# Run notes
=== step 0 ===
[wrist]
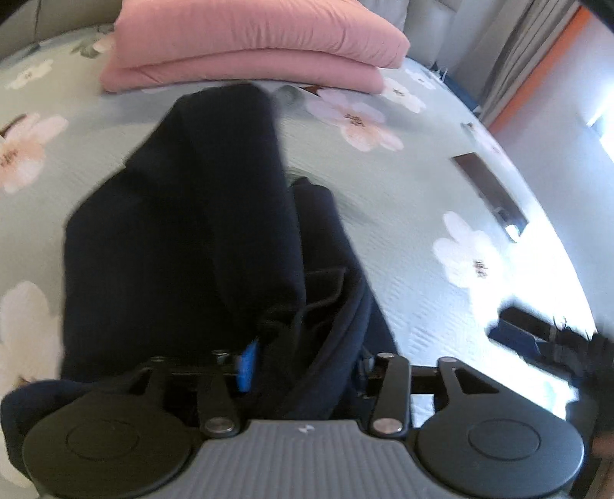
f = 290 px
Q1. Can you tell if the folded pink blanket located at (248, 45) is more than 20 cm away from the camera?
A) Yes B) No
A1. A)

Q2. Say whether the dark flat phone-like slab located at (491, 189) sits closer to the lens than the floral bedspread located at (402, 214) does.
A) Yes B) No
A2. B)

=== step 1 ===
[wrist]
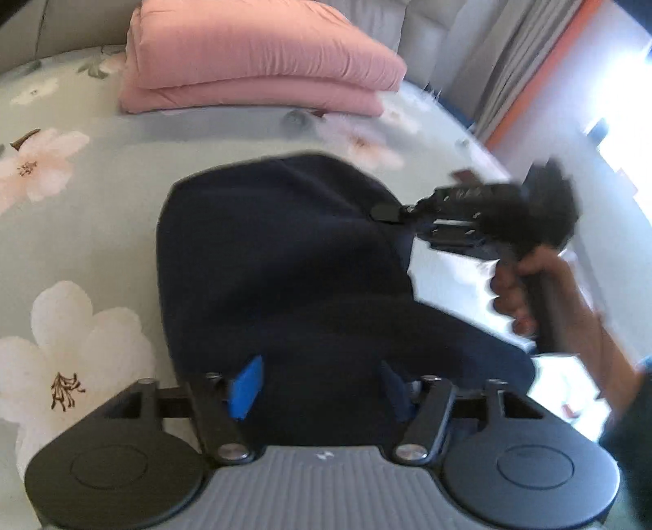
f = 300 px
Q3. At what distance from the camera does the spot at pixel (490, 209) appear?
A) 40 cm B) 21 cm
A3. B)

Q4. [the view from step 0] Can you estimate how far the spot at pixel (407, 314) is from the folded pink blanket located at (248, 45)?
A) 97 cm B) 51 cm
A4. B)

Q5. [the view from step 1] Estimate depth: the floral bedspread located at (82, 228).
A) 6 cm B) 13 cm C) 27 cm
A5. C)

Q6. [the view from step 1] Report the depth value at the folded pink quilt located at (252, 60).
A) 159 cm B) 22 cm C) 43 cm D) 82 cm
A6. C)

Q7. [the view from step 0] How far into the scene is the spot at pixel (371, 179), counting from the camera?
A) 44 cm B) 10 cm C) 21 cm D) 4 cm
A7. A)

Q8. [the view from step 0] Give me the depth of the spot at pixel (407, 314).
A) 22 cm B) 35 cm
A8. B)

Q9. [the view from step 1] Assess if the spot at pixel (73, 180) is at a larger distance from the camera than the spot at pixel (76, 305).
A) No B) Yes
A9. B)

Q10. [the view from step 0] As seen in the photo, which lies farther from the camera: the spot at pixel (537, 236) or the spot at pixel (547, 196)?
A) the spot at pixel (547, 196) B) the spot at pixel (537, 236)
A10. A)

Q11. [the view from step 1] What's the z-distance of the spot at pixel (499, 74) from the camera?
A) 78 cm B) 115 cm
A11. B)

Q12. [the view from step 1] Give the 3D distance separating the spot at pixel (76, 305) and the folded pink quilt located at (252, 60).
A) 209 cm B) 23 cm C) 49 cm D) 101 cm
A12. C)

